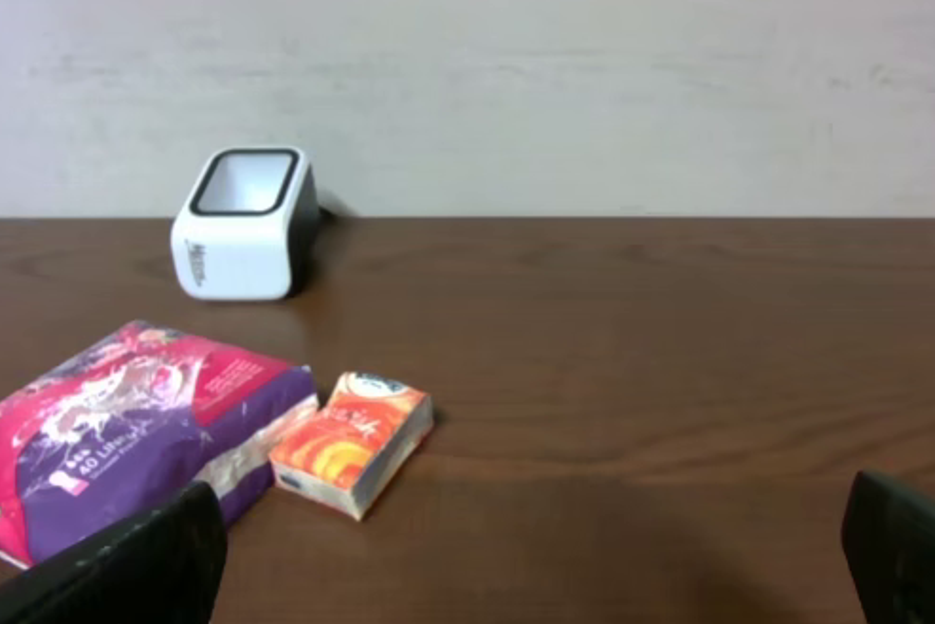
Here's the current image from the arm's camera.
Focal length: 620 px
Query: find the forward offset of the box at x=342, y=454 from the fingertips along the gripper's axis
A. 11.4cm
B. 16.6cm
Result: B.
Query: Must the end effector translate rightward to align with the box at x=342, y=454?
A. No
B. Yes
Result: A.
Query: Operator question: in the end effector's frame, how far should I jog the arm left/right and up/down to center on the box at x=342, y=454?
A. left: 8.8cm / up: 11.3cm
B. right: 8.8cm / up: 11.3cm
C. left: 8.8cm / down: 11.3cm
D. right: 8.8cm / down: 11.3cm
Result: C.
